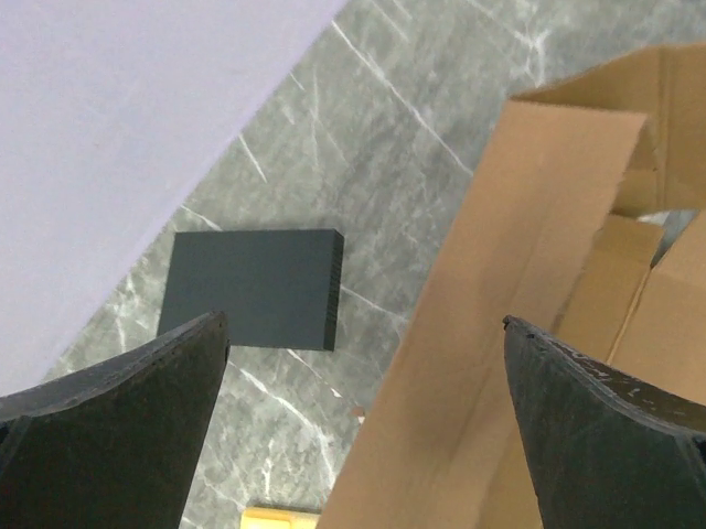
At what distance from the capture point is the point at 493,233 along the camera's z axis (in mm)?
192

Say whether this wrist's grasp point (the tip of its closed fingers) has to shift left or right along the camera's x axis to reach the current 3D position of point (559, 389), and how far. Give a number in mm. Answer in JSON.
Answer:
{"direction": "right", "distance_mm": 40}

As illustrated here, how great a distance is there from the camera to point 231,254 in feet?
1.392

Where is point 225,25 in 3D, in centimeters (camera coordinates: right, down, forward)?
(-11.0, -20.7, 41.8)

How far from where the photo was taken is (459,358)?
18.5 cm

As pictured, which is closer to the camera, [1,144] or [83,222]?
[1,144]

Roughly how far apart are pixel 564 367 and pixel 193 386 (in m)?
0.090

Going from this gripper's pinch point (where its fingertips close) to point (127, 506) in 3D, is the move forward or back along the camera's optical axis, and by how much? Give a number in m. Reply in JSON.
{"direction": "back", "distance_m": 0.055}

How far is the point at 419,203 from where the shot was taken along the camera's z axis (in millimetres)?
407

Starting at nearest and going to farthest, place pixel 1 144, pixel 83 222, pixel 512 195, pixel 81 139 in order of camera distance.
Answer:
pixel 512 195
pixel 1 144
pixel 81 139
pixel 83 222

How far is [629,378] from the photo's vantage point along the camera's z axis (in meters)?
0.090

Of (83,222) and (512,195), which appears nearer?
(512,195)

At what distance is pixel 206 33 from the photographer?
41.1cm

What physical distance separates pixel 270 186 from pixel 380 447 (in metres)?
0.320

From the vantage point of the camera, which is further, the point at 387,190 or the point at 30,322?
the point at 30,322

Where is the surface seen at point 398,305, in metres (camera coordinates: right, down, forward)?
(0.038, 0.034, 0.390)

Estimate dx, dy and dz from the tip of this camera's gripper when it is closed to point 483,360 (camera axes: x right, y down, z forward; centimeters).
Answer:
(4.7, 1.9, 3.0)

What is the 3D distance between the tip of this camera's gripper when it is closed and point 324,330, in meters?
0.235

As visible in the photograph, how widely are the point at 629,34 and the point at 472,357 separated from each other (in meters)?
0.361

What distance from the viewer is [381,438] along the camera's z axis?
0.192m

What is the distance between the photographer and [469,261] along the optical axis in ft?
0.637

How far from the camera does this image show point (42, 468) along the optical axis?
0.071 m

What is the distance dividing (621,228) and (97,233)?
438 mm

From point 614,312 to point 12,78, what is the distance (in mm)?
446

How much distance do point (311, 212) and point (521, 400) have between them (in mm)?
335

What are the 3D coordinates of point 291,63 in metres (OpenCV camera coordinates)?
(-0.062, -0.205, 0.489)

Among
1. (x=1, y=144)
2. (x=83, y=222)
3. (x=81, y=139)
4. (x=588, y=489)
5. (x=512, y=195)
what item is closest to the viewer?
(x=588, y=489)
